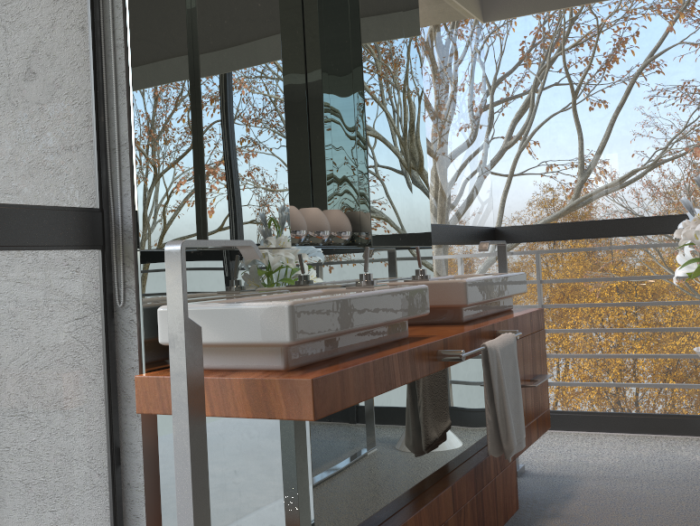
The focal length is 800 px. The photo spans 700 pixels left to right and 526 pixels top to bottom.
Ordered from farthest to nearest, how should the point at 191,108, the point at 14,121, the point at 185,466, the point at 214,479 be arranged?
the point at 14,121
the point at 191,108
the point at 214,479
the point at 185,466

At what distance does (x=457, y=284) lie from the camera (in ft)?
8.46

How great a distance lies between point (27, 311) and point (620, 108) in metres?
12.7

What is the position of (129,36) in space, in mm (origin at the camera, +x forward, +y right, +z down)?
(1830, -501, -515)

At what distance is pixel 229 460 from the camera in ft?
5.71

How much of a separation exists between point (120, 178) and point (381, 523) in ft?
3.32

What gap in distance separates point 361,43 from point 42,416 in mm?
3803

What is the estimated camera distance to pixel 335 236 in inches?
109

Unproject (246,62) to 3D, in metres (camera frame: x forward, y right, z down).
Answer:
(2.21, -0.29, -0.55)

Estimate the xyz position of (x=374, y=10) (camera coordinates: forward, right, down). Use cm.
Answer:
(297, 9, -94)

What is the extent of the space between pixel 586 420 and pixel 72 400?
10.8ft

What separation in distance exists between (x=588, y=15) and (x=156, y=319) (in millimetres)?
5512

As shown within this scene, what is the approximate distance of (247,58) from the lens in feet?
7.25

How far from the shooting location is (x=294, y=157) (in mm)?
2863

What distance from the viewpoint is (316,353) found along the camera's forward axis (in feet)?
5.91

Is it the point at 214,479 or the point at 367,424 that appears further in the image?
the point at 367,424

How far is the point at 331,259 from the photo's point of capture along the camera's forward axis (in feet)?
8.59

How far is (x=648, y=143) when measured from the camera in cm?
586

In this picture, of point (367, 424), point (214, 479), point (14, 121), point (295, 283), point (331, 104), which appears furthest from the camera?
point (14, 121)

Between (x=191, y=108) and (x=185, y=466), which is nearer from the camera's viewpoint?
(x=185, y=466)

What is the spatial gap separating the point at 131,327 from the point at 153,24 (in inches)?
28.1

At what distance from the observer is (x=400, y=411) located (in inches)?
80.5

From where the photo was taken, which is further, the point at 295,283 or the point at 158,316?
the point at 295,283
